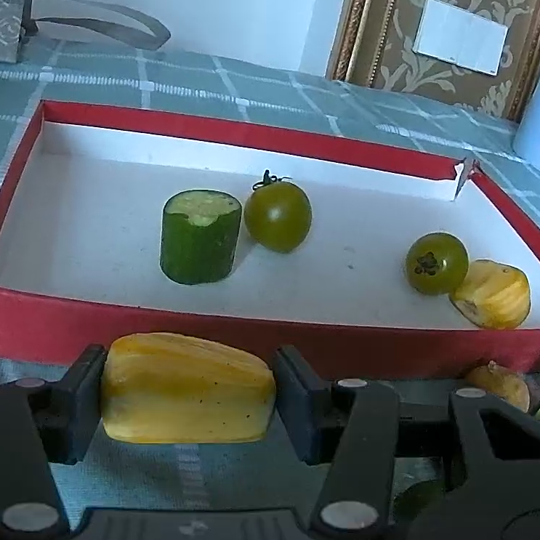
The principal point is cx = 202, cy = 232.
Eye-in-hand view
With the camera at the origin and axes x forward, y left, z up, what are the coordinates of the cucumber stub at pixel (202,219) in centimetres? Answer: 22.4, -0.5, 0.3
